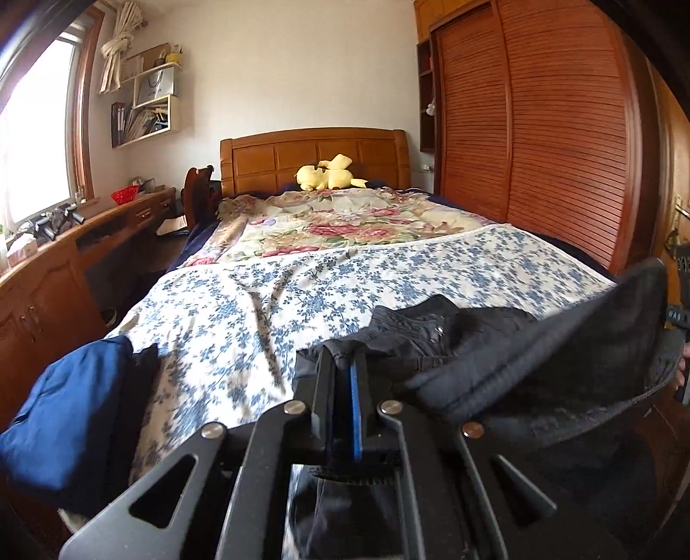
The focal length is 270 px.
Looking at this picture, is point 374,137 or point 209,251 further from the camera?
point 374,137

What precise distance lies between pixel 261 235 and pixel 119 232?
33.36 inches

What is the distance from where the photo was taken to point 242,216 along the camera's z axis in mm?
1369

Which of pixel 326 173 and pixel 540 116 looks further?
pixel 326 173

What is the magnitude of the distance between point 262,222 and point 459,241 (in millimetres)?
937

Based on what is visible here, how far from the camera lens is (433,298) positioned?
54.8 centimetres

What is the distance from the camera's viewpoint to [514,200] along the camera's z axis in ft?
3.55

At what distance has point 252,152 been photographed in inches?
67.09

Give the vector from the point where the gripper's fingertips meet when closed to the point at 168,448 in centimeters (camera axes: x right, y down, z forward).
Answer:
(-23.3, 18.4, 11.9)

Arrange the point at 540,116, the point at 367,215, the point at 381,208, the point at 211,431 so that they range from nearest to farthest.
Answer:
1. the point at 211,431
2. the point at 540,116
3. the point at 367,215
4. the point at 381,208

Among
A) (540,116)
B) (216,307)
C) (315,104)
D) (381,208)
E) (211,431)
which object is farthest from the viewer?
(315,104)

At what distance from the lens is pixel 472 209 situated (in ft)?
4.81

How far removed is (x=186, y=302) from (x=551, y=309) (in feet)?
3.08

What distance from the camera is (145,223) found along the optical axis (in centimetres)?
129.6

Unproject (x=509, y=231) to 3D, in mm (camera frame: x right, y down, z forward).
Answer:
(669, -220, 890)

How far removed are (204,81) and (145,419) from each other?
224.1 cm

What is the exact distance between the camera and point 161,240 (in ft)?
4.25

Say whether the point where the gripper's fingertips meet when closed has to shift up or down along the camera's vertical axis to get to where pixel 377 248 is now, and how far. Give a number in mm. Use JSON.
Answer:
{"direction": "up", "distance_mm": 166}

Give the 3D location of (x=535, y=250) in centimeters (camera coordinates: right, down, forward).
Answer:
(69.4, -13.0, 75.9)

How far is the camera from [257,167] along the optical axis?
1.74 meters

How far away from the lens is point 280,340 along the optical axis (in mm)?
487

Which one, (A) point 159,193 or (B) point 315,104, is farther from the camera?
(B) point 315,104

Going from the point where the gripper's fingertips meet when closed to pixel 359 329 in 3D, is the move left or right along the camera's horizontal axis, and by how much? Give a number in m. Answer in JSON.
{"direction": "right", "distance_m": 0.035}

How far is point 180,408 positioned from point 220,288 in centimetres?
40.2

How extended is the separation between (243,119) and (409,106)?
1.36 meters

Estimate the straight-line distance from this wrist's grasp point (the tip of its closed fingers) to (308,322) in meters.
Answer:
0.42

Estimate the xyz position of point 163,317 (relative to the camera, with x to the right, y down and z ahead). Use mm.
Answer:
(-444, 77, 548)
